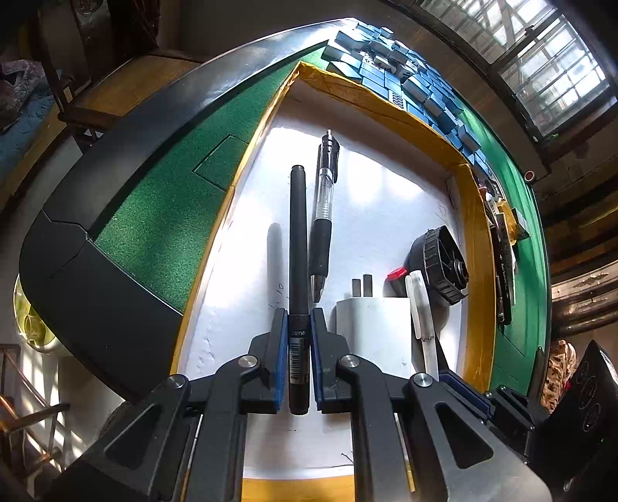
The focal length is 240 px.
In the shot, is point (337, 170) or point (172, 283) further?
point (337, 170)

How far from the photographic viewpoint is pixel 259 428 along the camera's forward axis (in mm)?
111

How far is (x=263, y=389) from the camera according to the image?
69mm

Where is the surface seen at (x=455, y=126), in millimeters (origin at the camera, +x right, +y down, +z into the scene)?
(275, -222, 300)

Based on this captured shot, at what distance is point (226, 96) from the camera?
0.183 metres

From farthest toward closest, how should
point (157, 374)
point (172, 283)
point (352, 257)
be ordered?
point (352, 257)
point (172, 283)
point (157, 374)

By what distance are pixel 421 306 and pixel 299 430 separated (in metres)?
0.112

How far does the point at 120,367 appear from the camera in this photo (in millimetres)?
99

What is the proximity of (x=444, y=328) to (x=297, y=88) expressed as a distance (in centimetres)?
25.6

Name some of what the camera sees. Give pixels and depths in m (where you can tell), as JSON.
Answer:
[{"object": "frosted pen", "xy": [420, 309], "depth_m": 0.141}, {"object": "yellow-rimmed box", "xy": [469, 231], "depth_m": 0.207}, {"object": "black pen", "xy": [298, 247], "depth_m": 0.124}, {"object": "clear click pen", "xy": [322, 216]}]

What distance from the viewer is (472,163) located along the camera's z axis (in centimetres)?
28.2

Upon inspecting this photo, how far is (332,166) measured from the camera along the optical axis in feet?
0.567

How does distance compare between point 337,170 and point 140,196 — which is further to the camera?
point 337,170

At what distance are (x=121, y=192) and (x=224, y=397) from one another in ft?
0.488

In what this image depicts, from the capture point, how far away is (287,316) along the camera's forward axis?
0.387 feet

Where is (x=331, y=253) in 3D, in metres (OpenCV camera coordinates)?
(0.024, 0.000, 0.161)

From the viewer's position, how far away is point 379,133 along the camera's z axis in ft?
0.699

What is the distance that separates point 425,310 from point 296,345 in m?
0.092
